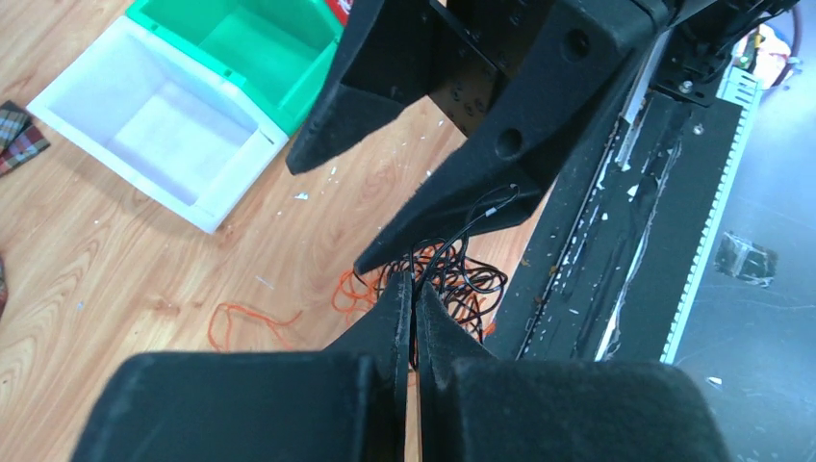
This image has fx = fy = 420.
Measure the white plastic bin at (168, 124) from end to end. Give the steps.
Real size ≈ 18.6 cm
Edge pixels: (77, 59), (251, 183)
Size in pixels = √((251 − 77)² + (183 − 59)²) = 214 px
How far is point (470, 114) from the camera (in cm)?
18.7
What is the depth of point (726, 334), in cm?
39.5
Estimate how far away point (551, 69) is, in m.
0.11
